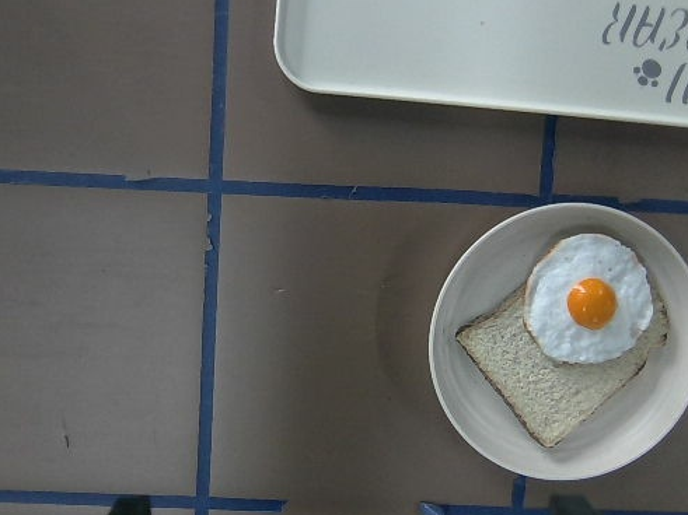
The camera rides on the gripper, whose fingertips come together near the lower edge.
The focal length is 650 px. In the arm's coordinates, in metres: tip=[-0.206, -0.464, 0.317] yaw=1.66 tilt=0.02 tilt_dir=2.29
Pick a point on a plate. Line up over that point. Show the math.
Plate: at (641, 416)
Where the gripper would land: (303, 315)
Error right in the image ~ 0.248 m
Error up in the image ~ -0.076 m
Image right, in the arm's axes = (cos(yaw), sin(yaw)) = (cos(1.66), sin(1.66)) = (-0.089, 0.996)
Image up, in the arm's axes = (-sin(yaw), cos(yaw)) = (-0.996, -0.089)
Move = error right * image right + error up * image up = 0.248 * (-0.089, 0.996) + (-0.076) * (-0.996, -0.089) = (0.054, 0.254) m
Target = tip + move = (-0.206, -0.464) + (0.054, 0.254) = (-0.152, -0.210) m
Length of the move = sqrt(0.054**2 + 0.254**2) = 0.260 m
Already lined up (within 0.02 m)? 0.260 >= 0.02, so no
